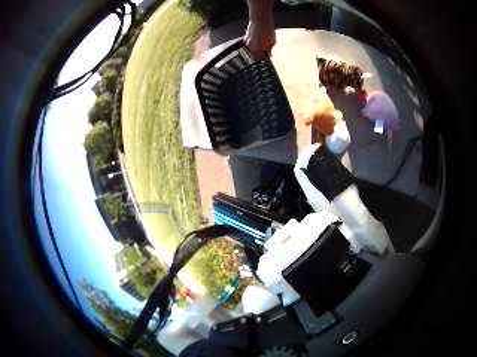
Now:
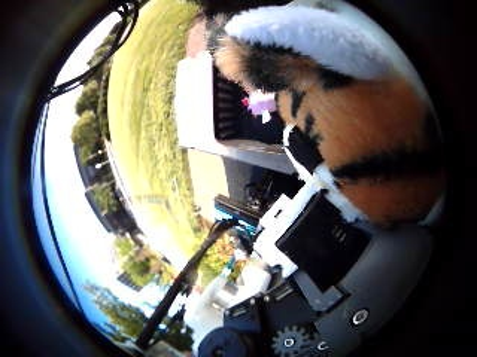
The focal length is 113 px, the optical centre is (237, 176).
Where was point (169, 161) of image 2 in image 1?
[177, 171]
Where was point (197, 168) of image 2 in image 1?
[204, 177]
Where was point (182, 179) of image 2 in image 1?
[190, 189]
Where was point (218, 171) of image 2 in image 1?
[225, 179]
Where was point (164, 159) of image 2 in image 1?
[173, 170]
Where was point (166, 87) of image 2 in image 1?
[175, 97]
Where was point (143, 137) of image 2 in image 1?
[154, 148]
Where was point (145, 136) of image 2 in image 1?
[156, 146]
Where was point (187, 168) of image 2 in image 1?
[194, 178]
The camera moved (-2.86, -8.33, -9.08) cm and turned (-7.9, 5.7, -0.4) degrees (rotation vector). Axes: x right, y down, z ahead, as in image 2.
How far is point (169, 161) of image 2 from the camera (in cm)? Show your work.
Match in image 1: (177, 171)
Lens distortion: too large to triangulate
Depth by eye ≈ 185.7 cm
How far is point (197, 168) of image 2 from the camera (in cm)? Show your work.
Match in image 1: (204, 177)
Lens distortion: small
Without the rotation = (204, 177) rotated by (7.9, -5.7, 0.4) degrees = (191, 161)
Shift in y = 161 - 168 = -7 px, too small to triangulate
Depth by eye ≈ 157.4 cm
